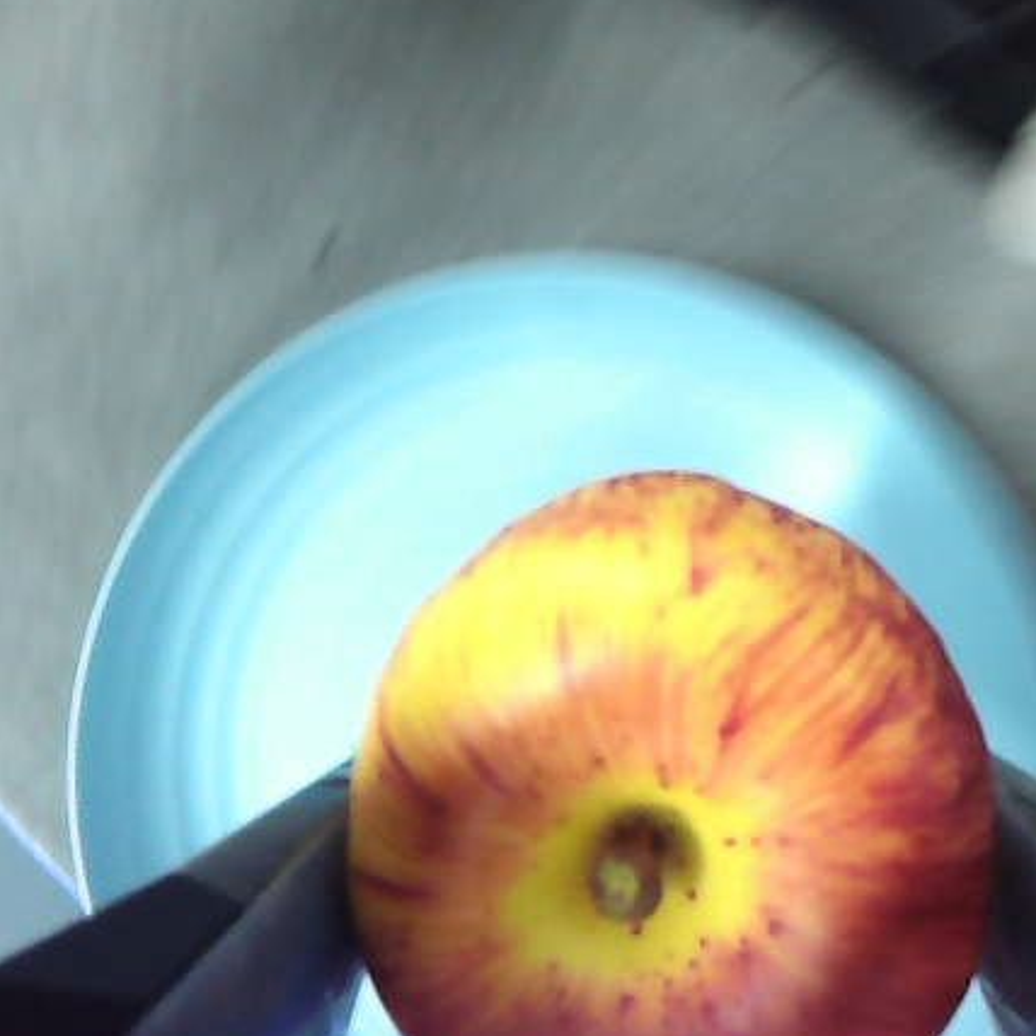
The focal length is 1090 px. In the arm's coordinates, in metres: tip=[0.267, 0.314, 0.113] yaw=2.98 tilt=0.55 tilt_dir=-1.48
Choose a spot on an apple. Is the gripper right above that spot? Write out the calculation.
Apple: pixel (676, 797)
Going straight down, the gripper lands at: (671, 773)
Gap right in the picture ≈ 0.006 m
Gap up in the picture ≈ -0.001 m
Picture right, in the arm's axes = (cos(yaw), sin(yaw)) = (cos(2.98), sin(2.98)) = (-0.987, 0.161)
Picture up, in the arm's axes = (-sin(yaw), cos(yaw)) = (-0.161, -0.987)
Move = gap right × picture right + gap up × picture up = 0.006 × (-0.987, 0.161) + (-0.001) × (-0.161, -0.987) = (-0.006, 0.002) m
Goal = tip + move = (0.267, 0.314) + (-0.006, 0.002) = (0.261, 0.316) m
Length of the move = √((-0.006)² + 0.002²) = 0.006 m
Lined up (within 0.02 m)? 0.006 < 0.02, so yes
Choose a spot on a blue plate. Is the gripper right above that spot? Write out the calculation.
Blue plate: pixel (245, 616)
Going straight down, the gripper lands at: (671, 773)
Gap right in the picture ≈ -0.109 m
Gap up in the picture ≈ 0.030 m
Picture right, in the arm's axes = (cos(yaw), sin(yaw)) = (cos(2.98), sin(2.98)) = (-0.987, 0.161)
Picture up, in the arm's axes = (-sin(yaw), cos(yaw)) = (-0.161, -0.987)
Move = gap right × picture right + gap up × picture up = -0.109 × (-0.987, 0.161) + 0.030 × (-0.161, -0.987) = (0.103, -0.047) m
Goal = tip + move = (0.267, 0.314) + (0.103, -0.047) = (0.370, 0.267) m
Length of the move = √(0.103² + (-0.047)²) = 0.113 m
Lined up (within 0.02 m)? 0.113 ≥ 0.02, so no
